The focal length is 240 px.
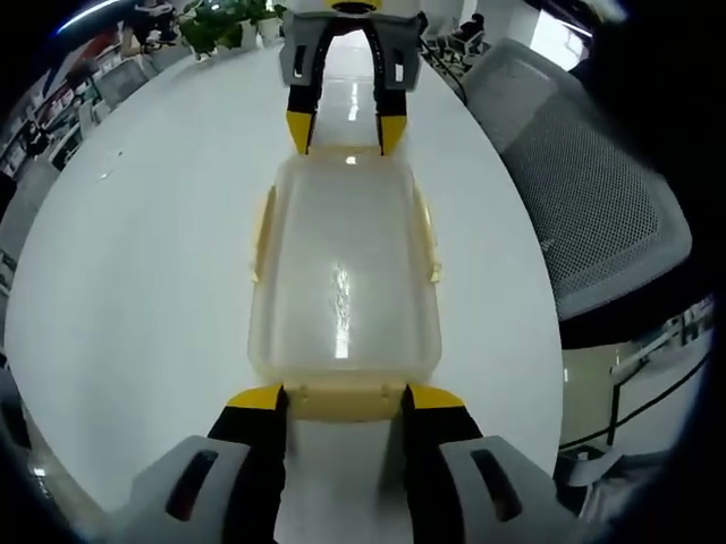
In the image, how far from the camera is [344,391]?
10.8cm

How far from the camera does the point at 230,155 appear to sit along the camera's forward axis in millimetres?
207

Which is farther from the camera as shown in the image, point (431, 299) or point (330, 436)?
point (431, 299)

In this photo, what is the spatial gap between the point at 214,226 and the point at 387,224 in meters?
0.136

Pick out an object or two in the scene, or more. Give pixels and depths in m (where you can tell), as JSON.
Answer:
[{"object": "table", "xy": [148, 260]}, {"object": "closed container", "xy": [344, 278], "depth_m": 0.145}]

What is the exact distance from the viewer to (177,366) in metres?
0.122

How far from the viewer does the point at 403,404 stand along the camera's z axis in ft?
0.334

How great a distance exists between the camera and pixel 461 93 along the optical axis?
32.5 cm

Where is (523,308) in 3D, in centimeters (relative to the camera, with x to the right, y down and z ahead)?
(12.8, 2.6, 15.0)

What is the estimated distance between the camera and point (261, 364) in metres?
0.124

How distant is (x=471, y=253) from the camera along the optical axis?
167 millimetres

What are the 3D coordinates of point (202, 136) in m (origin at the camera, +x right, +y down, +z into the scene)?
(-0.202, -0.181, 0.229)

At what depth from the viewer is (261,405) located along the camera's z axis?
84 mm

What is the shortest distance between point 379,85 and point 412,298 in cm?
15.5

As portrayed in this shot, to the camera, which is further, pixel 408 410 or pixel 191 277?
pixel 191 277

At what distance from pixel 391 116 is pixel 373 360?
0.173m

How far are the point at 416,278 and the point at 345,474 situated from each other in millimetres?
130
